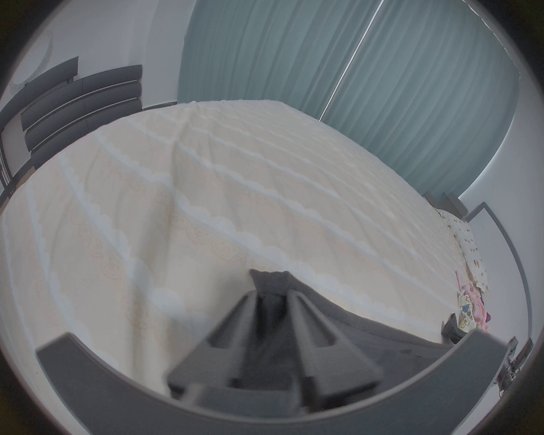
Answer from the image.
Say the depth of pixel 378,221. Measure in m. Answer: Approx. 0.244 m.
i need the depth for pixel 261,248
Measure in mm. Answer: Approx. 131 mm.
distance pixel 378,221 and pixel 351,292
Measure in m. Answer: Approx. 0.181 m.
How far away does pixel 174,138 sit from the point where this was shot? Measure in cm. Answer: Approx. 19.4 cm.
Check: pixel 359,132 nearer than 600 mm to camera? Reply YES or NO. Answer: NO.
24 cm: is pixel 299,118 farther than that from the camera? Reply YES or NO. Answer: YES.
